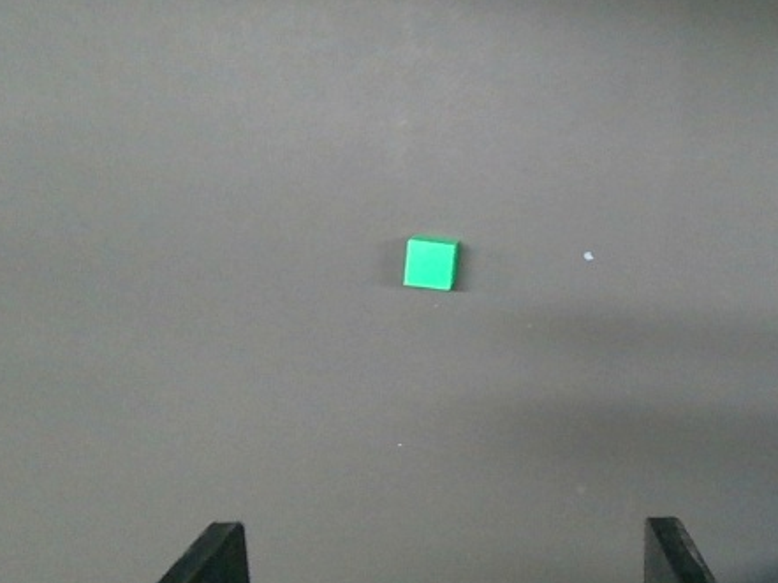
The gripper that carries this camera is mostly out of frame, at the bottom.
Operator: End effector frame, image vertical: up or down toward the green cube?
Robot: up
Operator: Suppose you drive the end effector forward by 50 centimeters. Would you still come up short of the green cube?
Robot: no
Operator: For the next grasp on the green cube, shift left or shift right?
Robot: left
